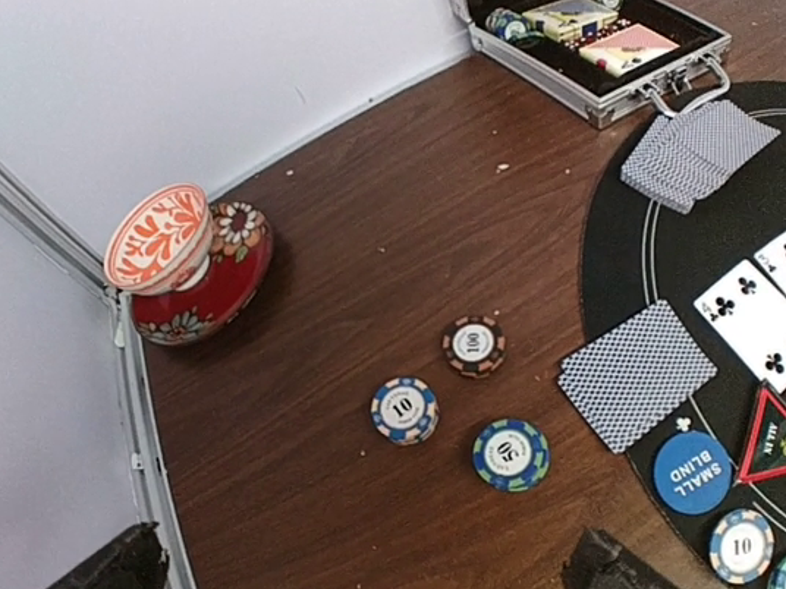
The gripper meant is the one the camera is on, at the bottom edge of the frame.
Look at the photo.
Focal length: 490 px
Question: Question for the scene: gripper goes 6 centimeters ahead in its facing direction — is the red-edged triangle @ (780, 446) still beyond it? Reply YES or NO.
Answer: YES.

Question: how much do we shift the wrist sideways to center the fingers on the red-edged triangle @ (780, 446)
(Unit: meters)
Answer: Right by 0.247 meters.

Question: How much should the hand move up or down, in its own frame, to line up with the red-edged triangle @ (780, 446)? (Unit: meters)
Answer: Down by 0.074 meters.

